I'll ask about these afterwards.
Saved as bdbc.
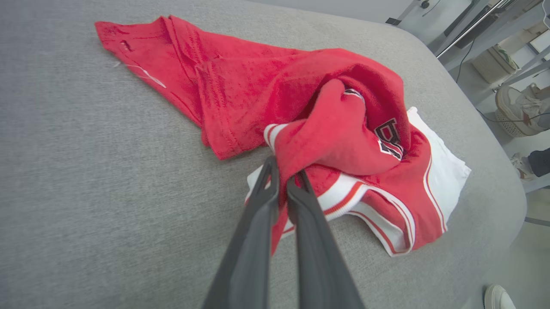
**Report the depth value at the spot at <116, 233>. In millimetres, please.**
131 millimetres

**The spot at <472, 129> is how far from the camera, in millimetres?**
380 millimetres

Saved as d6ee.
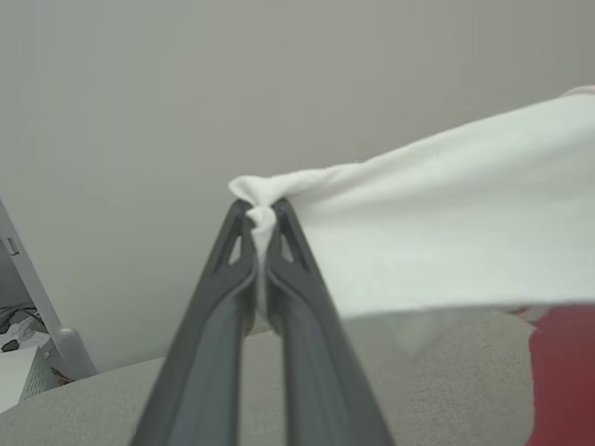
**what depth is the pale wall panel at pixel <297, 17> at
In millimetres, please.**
538 millimetres

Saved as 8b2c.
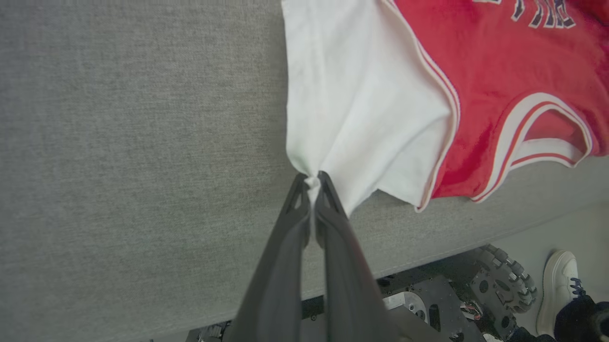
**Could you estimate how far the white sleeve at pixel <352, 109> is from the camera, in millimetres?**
140 millimetres

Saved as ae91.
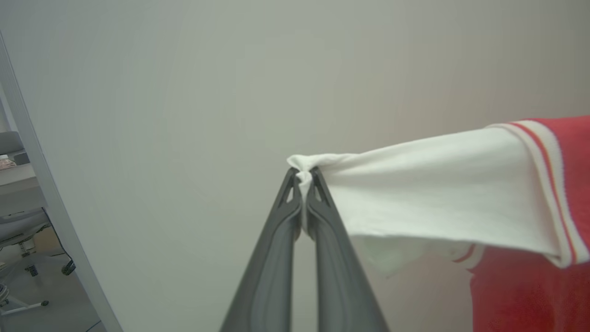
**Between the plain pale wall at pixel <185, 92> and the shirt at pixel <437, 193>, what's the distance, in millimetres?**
270 millimetres

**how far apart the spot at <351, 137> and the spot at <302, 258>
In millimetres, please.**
188 millimetres

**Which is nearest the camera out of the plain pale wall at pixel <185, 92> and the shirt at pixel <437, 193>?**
the shirt

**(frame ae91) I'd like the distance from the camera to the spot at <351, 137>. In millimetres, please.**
265 millimetres

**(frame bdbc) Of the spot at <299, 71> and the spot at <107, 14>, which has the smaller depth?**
the spot at <299, 71>

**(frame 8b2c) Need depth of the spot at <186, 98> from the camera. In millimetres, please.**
123 millimetres

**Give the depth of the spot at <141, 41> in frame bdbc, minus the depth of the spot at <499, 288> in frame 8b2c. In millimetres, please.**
-234 millimetres

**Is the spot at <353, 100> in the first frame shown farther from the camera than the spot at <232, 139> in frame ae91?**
no

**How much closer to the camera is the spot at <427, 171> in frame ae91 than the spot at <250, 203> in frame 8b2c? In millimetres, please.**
30 millimetres

